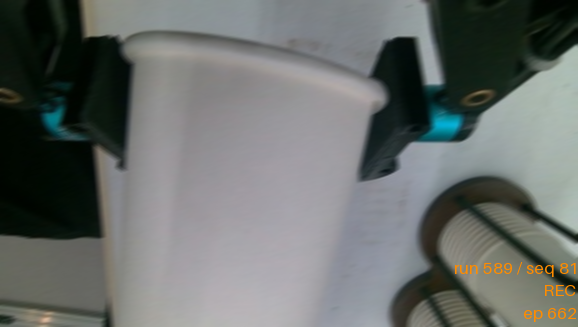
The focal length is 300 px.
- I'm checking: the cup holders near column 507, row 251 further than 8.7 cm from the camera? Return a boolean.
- True
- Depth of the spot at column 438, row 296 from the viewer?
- 29.0 cm
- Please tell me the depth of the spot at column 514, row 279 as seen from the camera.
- 20.0 cm
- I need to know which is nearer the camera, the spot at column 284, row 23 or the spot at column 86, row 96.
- The spot at column 86, row 96
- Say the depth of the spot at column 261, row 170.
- 7.3 cm
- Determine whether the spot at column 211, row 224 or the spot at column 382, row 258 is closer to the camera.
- The spot at column 211, row 224
